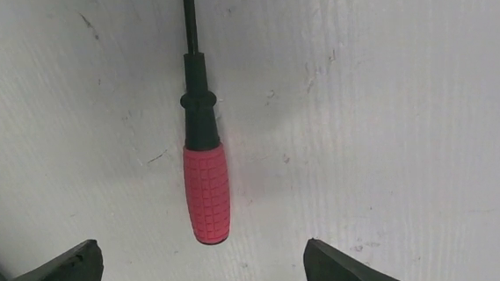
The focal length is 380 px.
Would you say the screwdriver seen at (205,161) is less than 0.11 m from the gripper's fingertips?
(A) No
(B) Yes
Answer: (B) Yes
